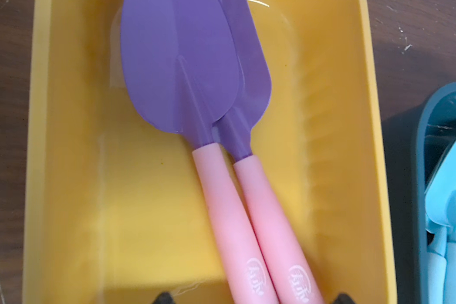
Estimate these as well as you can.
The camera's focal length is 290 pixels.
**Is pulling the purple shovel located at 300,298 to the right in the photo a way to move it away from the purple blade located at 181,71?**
yes

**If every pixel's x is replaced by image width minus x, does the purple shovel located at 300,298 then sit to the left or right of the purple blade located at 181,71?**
left

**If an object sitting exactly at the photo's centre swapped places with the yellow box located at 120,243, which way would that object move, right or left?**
left

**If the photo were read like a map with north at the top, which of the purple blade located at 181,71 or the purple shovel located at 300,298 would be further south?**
the purple shovel

